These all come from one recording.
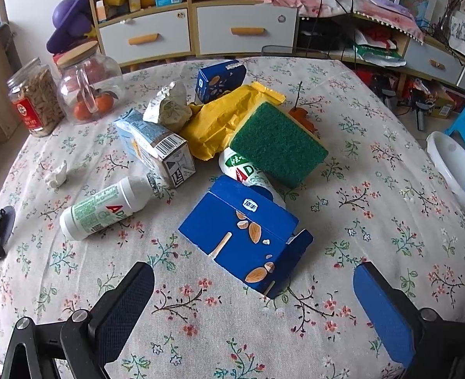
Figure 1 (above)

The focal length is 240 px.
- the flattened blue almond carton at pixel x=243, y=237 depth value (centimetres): 18.6
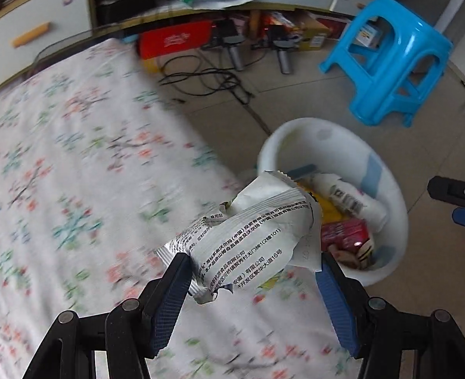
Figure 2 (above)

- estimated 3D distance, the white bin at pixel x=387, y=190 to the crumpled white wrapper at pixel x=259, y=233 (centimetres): 22.8
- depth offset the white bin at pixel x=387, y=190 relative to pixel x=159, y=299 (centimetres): 16.5
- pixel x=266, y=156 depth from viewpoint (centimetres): 19.6
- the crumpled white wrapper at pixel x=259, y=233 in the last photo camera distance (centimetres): 9.6
